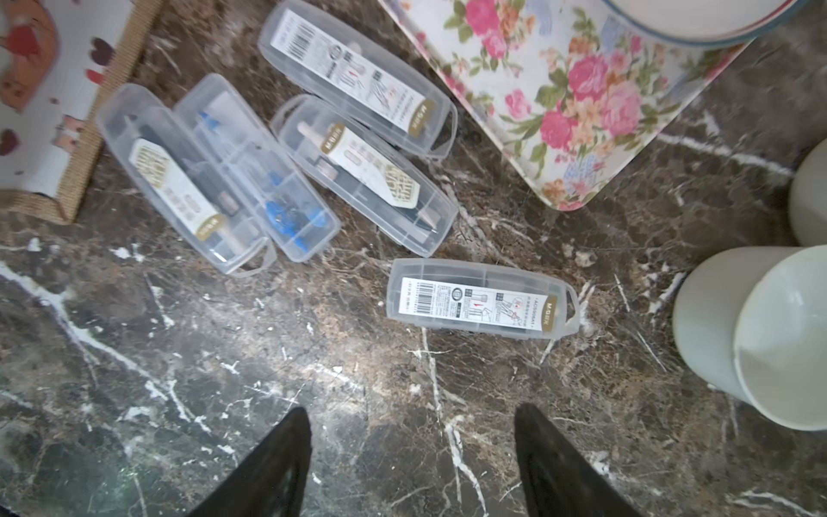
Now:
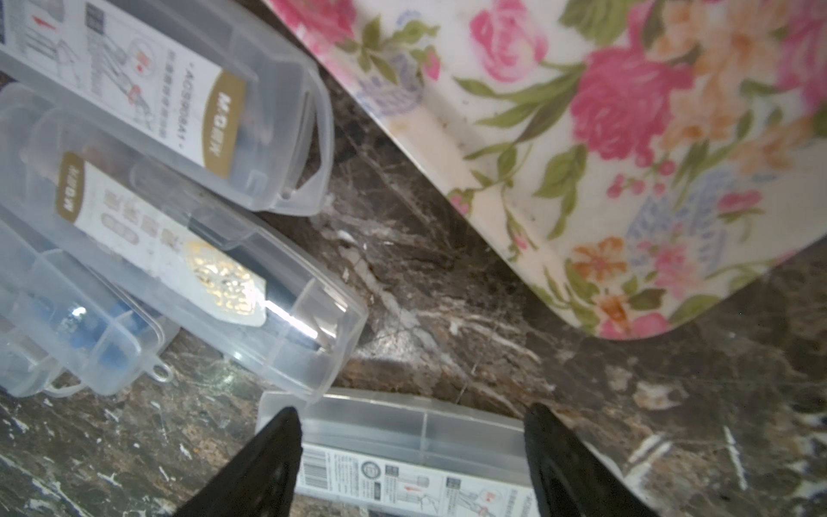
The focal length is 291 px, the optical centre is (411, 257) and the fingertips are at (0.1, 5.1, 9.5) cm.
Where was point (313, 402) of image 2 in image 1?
[426, 259]
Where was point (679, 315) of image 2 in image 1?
[585, 200]
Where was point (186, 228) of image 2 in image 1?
[386, 159]
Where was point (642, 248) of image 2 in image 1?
[569, 183]
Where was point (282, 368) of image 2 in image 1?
[412, 238]
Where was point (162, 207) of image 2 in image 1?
[377, 149]
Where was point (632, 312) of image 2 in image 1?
[569, 203]
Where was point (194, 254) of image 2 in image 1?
[387, 171]
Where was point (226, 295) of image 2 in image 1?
[400, 191]
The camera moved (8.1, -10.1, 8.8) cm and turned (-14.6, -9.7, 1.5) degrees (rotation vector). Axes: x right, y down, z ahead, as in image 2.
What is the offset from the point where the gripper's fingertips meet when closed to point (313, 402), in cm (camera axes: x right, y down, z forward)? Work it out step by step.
In image 1: (426, 259)
Lens distortion: small
Corrected for the turn = (426, 259) rotated by (14.6, 9.7, -1.5) degrees = (477, 181)
Shift in y = 181 - 402 = -221 px
Pixels from centre = 181 - 257 = -76 px
Depth = (focal length × move down - pixels from centre × move ahead) / shift = (291 × (-10.1) - (-76) × 8.8) / (-221) = (-2939.1 - (-668.8)) / (-221) = -2270.3 / (-221) = 10.3 cm
Right of the camera ≈ -3.5 cm
Down from the camera ≈ 4.8 cm
From the fingertips = (right, down, depth) - fingertips = (-3.5, 4.8, 10.3) - (0.1, 5.1, 9.5) = (-3.6, -0.3, 0.8) cm
Between the fingers? maybe
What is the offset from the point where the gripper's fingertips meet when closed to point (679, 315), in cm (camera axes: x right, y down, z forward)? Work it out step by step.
In image 1: (585, 200)
Lens distortion: small
Corrected for the turn = (585, 200) rotated by (14.6, 9.7, -1.5) degrees = (680, 96)
Shift in y = 96 - 315 = -219 px
Pixels from centre = 96 - 257 = -161 px
Depth = (focal length × move down - pixels from centre × move ahead) / shift = (291 × (-10.1) - (-161) × 8.8) / (-219) = (-2939.1 - (-1416.8)) / (-219) = -1522.3 / (-219) = 7.0 cm
Right of the camera = (x - centre x) × depth / focal length = (679 - 411) × 7.0 / 291 = 6.4 cm
Down from the camera = (y - centre y) × depth / focal length = (315 - 257) × 7.0 / 291 = 1.4 cm
From the fingertips = (right, down, depth) - fingertips = (6.4, 1.4, 7.0) - (0.1, 5.1, 9.5) = (6.3, -3.7, -2.5) cm
Between the fingers? no
